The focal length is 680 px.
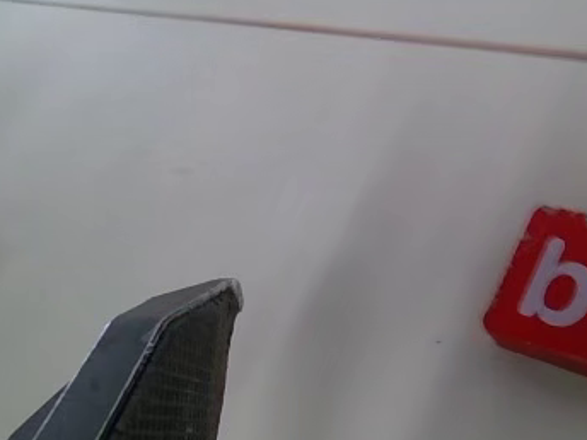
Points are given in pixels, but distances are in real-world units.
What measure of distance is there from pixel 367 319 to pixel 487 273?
0.026 m

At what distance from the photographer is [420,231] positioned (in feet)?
0.479

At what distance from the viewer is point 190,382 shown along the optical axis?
7.9 cm

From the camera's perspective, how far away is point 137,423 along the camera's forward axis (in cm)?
6.5

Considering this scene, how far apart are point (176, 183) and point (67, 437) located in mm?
129

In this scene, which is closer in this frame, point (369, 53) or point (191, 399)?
point (191, 399)

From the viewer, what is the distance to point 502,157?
0.485ft

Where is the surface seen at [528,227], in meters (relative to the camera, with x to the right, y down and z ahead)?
(0.045, 0.001, 0.125)

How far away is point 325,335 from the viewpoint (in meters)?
0.141

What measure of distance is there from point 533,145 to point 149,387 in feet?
0.355

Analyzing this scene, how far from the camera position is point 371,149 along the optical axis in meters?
0.164

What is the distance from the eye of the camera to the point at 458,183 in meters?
0.149

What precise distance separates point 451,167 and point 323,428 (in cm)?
6.5

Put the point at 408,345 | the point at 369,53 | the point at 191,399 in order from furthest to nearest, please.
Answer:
the point at 369,53, the point at 408,345, the point at 191,399

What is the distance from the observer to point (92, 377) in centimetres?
6.7

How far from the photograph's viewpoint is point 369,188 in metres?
0.158

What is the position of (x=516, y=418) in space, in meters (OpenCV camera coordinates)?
(0.040, 0.036, 0.117)

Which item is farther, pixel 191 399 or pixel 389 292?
pixel 389 292

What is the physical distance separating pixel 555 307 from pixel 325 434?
0.050 meters

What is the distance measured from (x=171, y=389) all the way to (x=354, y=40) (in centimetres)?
13.7

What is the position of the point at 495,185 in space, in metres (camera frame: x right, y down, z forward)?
(0.044, -0.008, 0.144)

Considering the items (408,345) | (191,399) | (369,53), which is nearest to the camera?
(191,399)

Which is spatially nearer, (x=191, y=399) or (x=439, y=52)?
(x=191, y=399)
